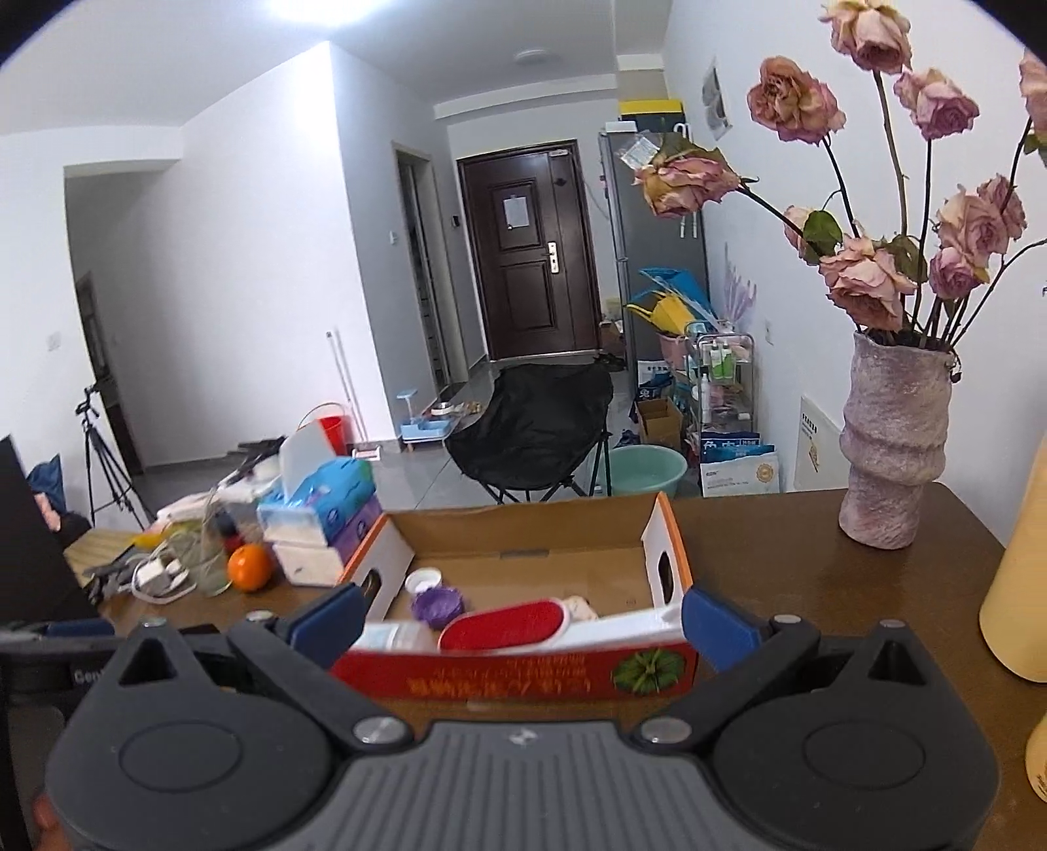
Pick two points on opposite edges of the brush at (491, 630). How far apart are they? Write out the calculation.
Physical span ≈ 10.6 cm
Endpoints: (439, 640), (565, 617)
Apparent span = √((565 - 439)² + (640 - 617)²) = 128 px
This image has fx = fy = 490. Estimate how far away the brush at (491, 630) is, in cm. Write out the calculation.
Depth = focal length × physical span / apparent span = 490 × 10.6 / 128 = 40.6 cm
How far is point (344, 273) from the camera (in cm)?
253.6
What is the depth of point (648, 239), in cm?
264.4
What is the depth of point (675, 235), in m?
2.590
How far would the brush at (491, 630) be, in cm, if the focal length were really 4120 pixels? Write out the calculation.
Depth = focal length × physical span / apparent span = 4120 × 10.6 / 128 = 341.2 cm
